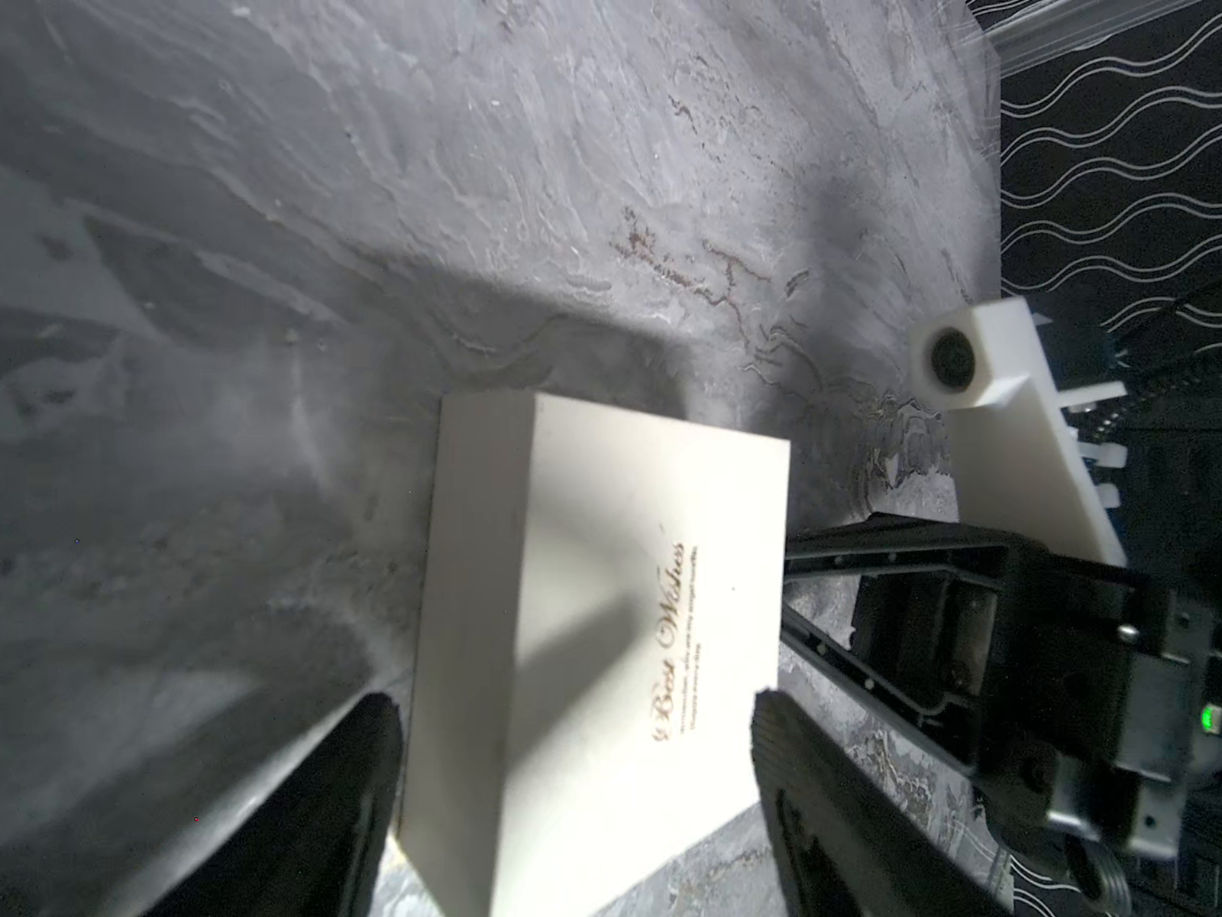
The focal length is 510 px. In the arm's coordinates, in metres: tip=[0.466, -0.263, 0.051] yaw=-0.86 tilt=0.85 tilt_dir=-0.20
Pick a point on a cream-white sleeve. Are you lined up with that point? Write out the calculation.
Cream-white sleeve: pixel (609, 596)
Going straight down, the gripper lands at: (573, 720)
Gap right in the picture: about 0.009 m
Gap up in the picture: about 0.020 m
Picture right, in the arm's axes = (cos(yaw), sin(yaw)) = (cos(-0.86), sin(-0.86)) = (0.652, -0.758)
Picture up, in the arm's axes = (-sin(yaw), cos(yaw)) = (0.758, 0.652)
Move = gap right * picture right + gap up * picture up = 0.009 * (0.652, -0.758) + 0.020 * (0.758, 0.652) = (0.021, 0.006) m
New position = tip + move = (0.466, -0.263) + (0.021, 0.006) = (0.487, -0.257) m
Length of the move = sqrt(0.021^2 + 0.006^2) = 0.022 m
Lined up (within 0.02 m)? 0.022 >= 0.02, so no
